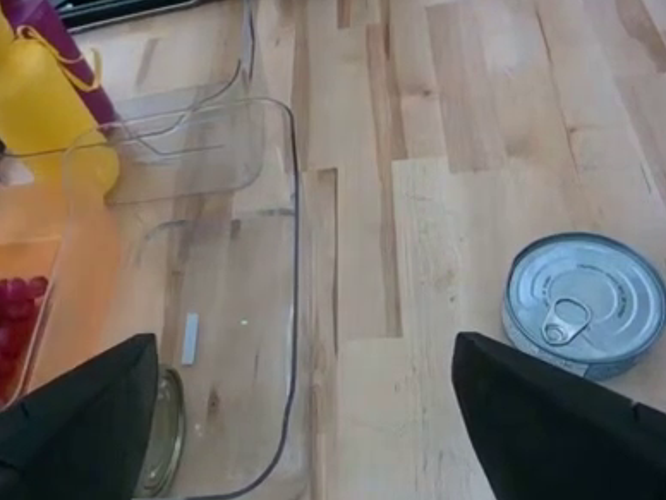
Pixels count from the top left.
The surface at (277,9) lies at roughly 60.5 cm from the camera.
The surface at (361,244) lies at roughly 42.3 cm from the camera.
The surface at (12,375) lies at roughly 38.4 cm from the camera.
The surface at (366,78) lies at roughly 52.2 cm from the camera.
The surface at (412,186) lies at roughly 44.5 cm from the camera.
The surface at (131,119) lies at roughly 54.7 cm from the camera.
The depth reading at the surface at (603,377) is 33.8 cm.
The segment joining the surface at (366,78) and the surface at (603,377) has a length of 31.9 cm.
